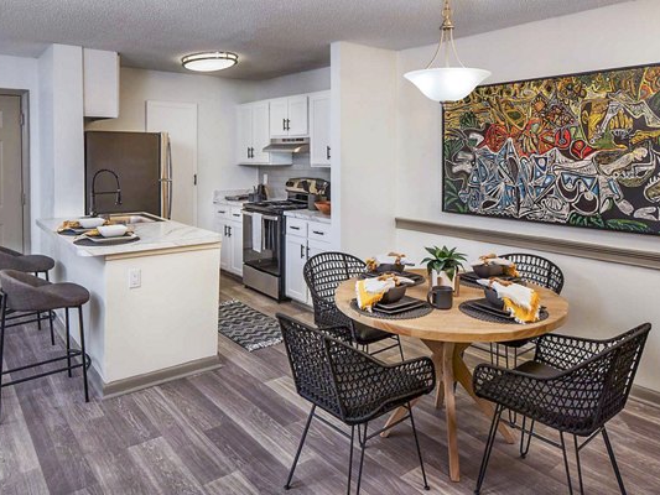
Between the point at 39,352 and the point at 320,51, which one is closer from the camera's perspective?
the point at 39,352

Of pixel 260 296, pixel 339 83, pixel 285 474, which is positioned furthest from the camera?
pixel 260 296

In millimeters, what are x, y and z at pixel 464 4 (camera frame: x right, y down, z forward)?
(845, -1523, 3300)

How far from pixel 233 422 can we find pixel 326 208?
101 inches

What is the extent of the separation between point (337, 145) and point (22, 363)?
9.56 ft

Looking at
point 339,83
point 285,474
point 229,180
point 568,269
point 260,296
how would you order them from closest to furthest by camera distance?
point 285,474, point 568,269, point 339,83, point 260,296, point 229,180

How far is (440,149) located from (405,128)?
0.45 m

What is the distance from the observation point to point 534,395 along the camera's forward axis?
217 cm

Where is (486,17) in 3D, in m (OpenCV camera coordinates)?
(1.07, -1.57, 3.60)

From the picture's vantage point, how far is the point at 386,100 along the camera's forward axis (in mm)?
4768

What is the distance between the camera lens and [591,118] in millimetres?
3387

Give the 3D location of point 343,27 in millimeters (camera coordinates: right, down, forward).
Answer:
(102, -1637, 3937)

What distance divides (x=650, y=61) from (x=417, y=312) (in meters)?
2.14

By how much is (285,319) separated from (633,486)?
1780mm

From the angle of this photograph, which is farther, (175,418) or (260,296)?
(260,296)

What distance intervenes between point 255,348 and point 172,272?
1.04 metres

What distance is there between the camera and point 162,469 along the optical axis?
2554 millimetres

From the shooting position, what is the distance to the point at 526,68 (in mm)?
3770

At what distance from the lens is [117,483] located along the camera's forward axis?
2436 mm

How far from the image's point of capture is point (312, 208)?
5.51m

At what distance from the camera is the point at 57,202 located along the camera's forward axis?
4.67 m

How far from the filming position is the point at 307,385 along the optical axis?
230 cm
